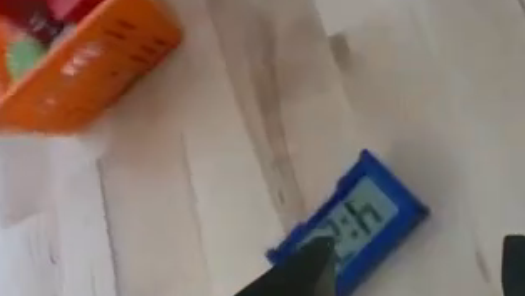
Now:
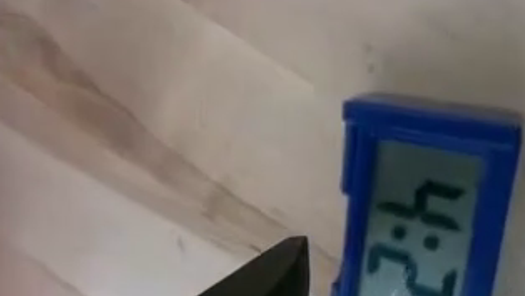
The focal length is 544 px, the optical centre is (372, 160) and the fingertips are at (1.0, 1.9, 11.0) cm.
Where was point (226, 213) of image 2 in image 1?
[281, 167]
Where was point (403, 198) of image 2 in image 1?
[356, 206]
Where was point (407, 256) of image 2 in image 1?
[339, 232]
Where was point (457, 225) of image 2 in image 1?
[369, 233]
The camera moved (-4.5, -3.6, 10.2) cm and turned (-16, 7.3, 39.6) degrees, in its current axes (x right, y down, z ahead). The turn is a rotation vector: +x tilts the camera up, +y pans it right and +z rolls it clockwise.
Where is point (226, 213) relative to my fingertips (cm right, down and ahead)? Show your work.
In image 1: (281, 167)
Lens distortion: small
With the camera's turn undone = (281, 167) rotated by (16, -7.3, -39.6) degrees = (185, 106)
Disparity in y = 106 - 213 = -107 px
Pixels from centre = 106 - 160 = -54 px
Depth = (focal length × move down - pixels from centre × move ahead) / disparity = (544 × (-3.6) - (-54) × 10.2) / (-107) = (-1958.4 - (-550.8)) / (-107) = -1407.6 / (-107) = 13.2 cm
Right of the camera = (x - centre x) × depth / focal length = (226 - 372) × 13.2 / 544 = -3.5 cm
Down from the camera = (y - centre y) × depth / focal length = (213 - 160) × 13.2 / 544 = 1.3 cm
Offset = (right, down, depth) - fingertips = (-3.5, 1.3, 13.2) - (1.0, 1.9, 11.0) = (-4.5, -0.6, 2.2) cm
If I closed now, would that point be between the fingertips? no
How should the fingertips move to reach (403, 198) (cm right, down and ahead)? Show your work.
In image 1: (356, 206)
Lens distortion: small
With the camera's turn undone = (356, 206) rotated by (16, -7.3, -39.6) degrees = (273, 88)
Disparity in x = 273 - 403 = -130 px
Pixels from centre = 273 - 372 = -99 px
Depth = (focal length × move right - pixels from centre × move ahead) / disparity = (544 × (-4.5) - (-99) × 10.2) / (-130) = (-2448 - (-1009.8)) / (-130) = -1438.2 / (-130) = 11.1 cm
Right of the camera = (x - centre x) × depth / focal length = (403 - 372) × 11.1 / 544 = 0.6 cm
Down from the camera = (y - centre y) × depth / focal length = (198 - 160) × 11.1 / 544 = 0.8 cm
Offset = (right, down, depth) - fingertips = (0.6, 0.8, 11.1) - (1.0, 1.9, 11.0) = (-0.4, -1.1, 0.1) cm
If I closed now, would that point be between the fingertips? maybe
